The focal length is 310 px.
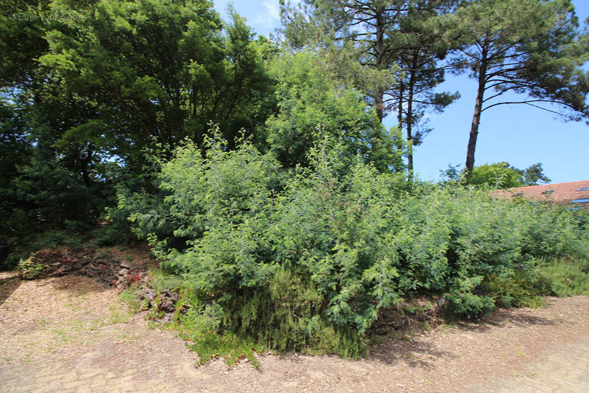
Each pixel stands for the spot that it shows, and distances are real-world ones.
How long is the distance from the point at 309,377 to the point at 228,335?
122 centimetres

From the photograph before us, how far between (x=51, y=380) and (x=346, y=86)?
35.6 feet

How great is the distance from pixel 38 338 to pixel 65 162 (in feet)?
19.3

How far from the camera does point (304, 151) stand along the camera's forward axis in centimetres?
777

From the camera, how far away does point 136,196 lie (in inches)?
270

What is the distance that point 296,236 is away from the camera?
14.5 feet

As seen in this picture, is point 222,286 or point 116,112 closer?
point 222,286

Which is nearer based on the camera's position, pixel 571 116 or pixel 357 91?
pixel 357 91

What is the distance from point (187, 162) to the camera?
5.64 m

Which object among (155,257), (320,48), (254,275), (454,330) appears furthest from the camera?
(320,48)

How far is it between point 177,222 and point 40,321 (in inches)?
100

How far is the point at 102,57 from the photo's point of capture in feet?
23.6

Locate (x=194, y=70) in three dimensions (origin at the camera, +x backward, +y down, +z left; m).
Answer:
(-7.62, -3.14, 2.49)

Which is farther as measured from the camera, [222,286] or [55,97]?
[55,97]

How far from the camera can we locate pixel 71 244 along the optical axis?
725 cm

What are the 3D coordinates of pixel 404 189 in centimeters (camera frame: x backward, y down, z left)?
(-826, -19, -295)

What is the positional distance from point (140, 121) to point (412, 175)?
7561 mm

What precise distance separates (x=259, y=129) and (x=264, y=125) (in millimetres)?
851

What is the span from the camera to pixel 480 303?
5.02m

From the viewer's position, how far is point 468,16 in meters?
12.8

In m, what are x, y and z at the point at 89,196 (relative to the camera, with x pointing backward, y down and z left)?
(-8.16, -0.01, 5.47)

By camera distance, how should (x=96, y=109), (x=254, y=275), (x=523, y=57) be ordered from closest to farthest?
(x=254, y=275) → (x=96, y=109) → (x=523, y=57)

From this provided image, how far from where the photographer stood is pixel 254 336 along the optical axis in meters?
4.25
